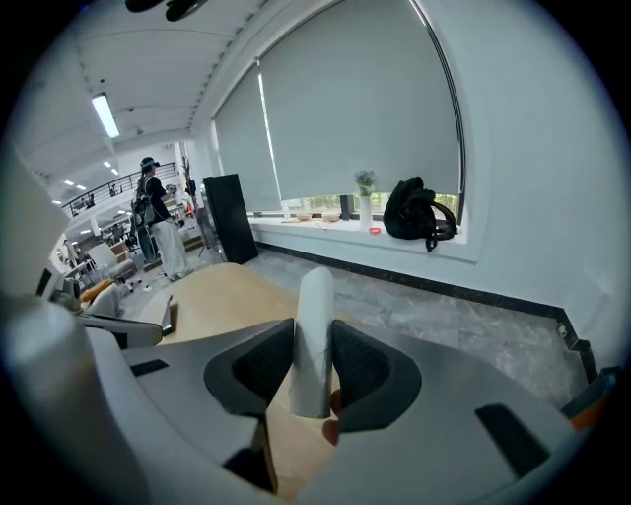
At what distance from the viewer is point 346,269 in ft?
4.058

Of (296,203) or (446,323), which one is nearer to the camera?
(446,323)

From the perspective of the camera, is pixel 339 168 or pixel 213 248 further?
pixel 213 248

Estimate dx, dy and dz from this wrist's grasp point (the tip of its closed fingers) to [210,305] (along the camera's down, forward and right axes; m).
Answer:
(0.120, 0.274, -0.331)

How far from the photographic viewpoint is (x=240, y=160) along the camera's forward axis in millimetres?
1894

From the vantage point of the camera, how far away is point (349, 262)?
1.191 m

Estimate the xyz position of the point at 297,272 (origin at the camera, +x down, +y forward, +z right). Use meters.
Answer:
(0.217, 1.340, -0.211)

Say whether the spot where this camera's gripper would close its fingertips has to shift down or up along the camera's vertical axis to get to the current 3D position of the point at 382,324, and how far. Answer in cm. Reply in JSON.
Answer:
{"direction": "down", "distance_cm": 35.6}

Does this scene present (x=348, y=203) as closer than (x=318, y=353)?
No

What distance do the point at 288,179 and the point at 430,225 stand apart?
1.368 meters

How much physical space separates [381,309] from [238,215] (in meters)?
1.641

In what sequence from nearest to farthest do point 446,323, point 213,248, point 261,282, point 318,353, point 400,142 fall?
point 318,353 → point 261,282 → point 446,323 → point 400,142 → point 213,248

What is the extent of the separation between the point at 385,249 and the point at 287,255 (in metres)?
1.112

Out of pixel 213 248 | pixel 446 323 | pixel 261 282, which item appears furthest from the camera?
pixel 213 248

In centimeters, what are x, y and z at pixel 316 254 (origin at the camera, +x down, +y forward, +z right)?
(5.6, 139.1, -3.1)

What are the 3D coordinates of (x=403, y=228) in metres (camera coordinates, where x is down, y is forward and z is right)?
(-0.115, 0.761, 0.465)

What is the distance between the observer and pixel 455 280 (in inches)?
28.08

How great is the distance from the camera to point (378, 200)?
117.0cm

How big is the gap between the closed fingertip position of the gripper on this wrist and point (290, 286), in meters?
1.111

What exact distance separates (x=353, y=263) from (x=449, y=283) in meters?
0.691

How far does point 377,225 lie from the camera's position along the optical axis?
104.6 centimetres

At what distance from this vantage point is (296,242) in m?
1.501

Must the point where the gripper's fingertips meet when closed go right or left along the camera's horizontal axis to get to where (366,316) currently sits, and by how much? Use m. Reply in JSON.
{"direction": "right", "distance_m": 0.274}

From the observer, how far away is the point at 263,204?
1947mm

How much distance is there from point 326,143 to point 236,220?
1.221 m

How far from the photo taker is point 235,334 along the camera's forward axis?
66 mm

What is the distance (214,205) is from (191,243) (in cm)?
217.6
